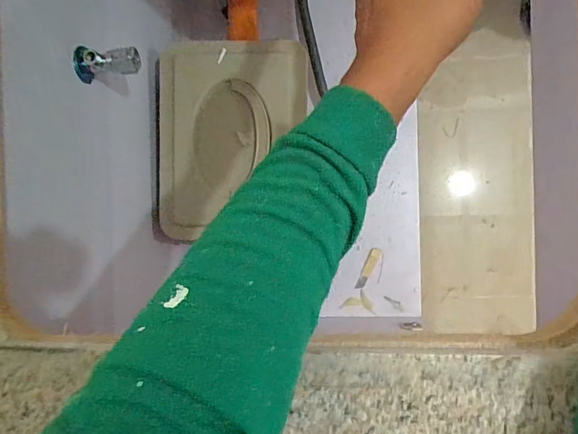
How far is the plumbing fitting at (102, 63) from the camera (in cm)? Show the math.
Opposite edges: (73, 64), (141, 66)
Physical span ≈ 9.0 cm
Span in pixels = sqrt((141 - 73)^2 + (66 - 64)^2) = 68 px
Focal length ≈ 430 px
Distance from the camera = focal length * physical span / span in pixels = 430 * 9.0 / 68 = 56.9 cm
